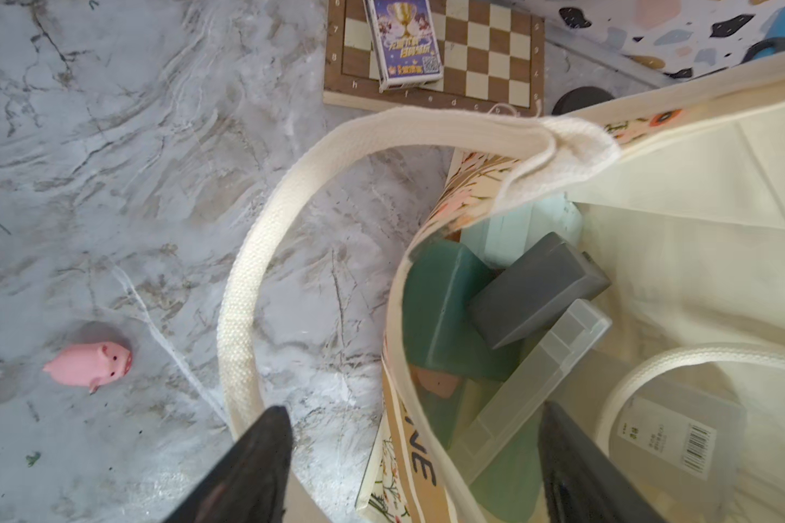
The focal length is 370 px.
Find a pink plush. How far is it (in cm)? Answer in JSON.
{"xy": [90, 364], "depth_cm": 27.4}
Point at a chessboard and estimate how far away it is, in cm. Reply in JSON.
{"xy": [492, 39], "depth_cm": 38.7}
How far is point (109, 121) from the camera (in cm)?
31.0
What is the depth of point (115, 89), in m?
0.31
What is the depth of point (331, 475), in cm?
34.1
